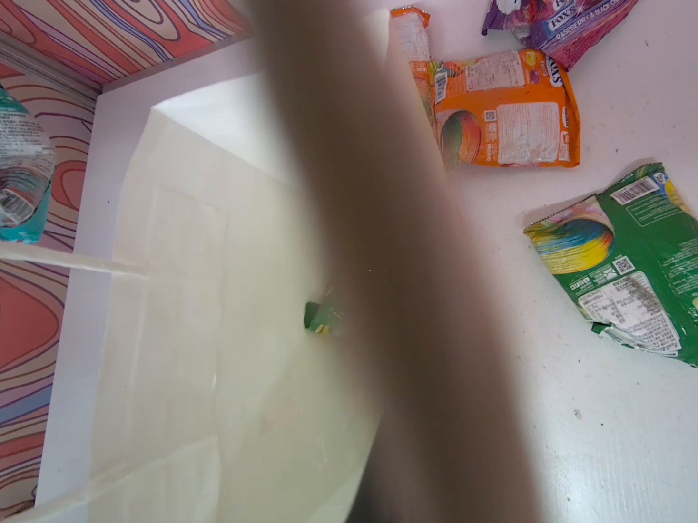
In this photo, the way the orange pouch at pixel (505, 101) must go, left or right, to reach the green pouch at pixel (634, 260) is right.
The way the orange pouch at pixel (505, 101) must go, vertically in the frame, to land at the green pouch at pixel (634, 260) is down.
